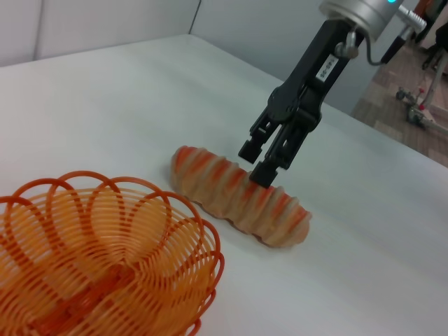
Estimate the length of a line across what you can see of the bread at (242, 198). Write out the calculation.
Actual size ≈ 13.5 cm
Endpoints: (172, 160), (307, 233)
Size in pixels = sqrt((307 - 172)^2 + (233 - 160)^2) = 153 px
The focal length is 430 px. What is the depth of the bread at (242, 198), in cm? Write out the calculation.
Depth = focal length * actual size / size in pixels = 430 * 13.5 / 153 = 37.9 cm
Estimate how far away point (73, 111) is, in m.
0.436
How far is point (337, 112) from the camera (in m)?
0.755
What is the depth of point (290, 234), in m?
0.362
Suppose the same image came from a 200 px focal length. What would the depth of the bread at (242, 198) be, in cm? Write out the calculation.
Depth = focal length * actual size / size in pixels = 200 * 13.5 / 153 = 17.6 cm
